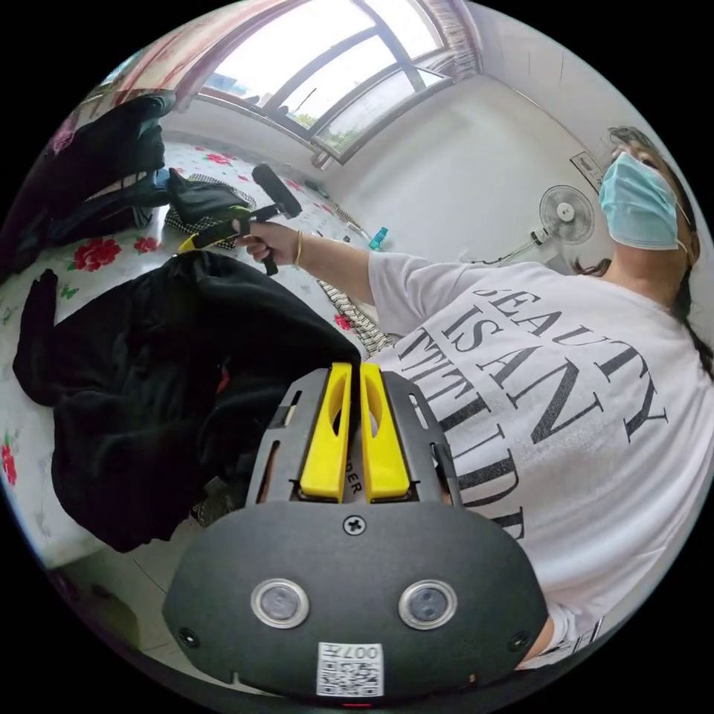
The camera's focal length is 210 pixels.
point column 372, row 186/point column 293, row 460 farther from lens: Point column 372, row 186
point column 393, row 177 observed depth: 1.77 meters
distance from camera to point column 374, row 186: 1.90 meters
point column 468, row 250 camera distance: 1.75 meters
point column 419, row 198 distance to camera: 1.76 meters
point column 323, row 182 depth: 2.10 meters
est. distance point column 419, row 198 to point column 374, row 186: 0.56 meters
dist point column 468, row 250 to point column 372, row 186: 1.31 meters
